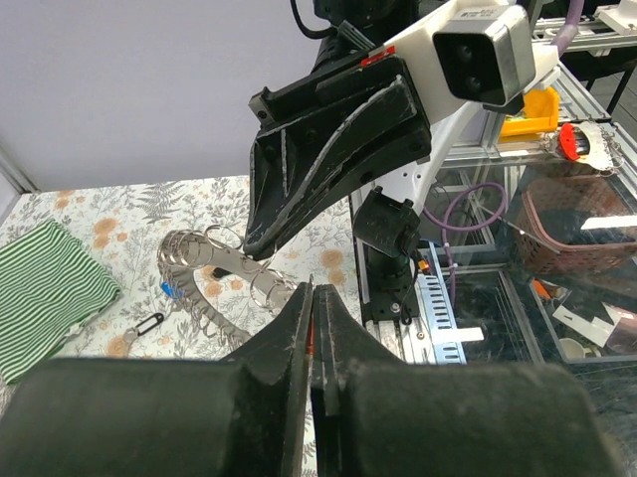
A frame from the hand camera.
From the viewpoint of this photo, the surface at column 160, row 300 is 62.2 centimetres away.
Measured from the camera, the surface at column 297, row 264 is 64.9 centimetres away.
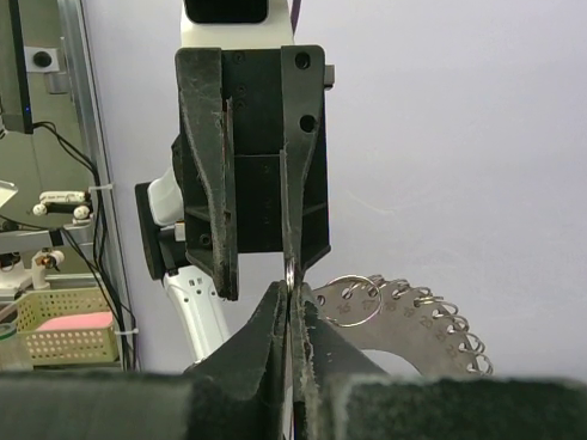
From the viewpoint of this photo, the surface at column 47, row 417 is 3.2 centimetres away.
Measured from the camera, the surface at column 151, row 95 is 73.4 centimetres away.
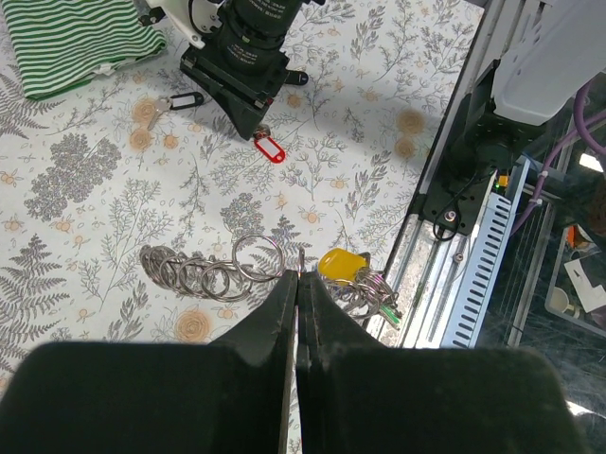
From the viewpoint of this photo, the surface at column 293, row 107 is 49.8 centimetres away.
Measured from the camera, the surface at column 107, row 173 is 46.0 centimetres away.
